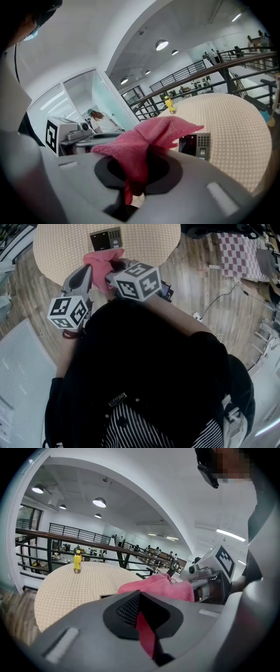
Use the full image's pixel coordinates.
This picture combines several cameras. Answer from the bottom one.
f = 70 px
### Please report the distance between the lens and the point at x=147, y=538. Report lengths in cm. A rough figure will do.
Looks like 804cm.

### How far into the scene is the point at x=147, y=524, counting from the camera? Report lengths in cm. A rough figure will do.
Somewhere near 544cm.

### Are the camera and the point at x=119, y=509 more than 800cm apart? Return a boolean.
False

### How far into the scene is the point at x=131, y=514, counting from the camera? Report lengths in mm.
Close to 5068mm.

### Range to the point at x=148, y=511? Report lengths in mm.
I'd say 3722mm.

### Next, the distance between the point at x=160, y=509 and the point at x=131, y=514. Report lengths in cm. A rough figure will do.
About 449cm.

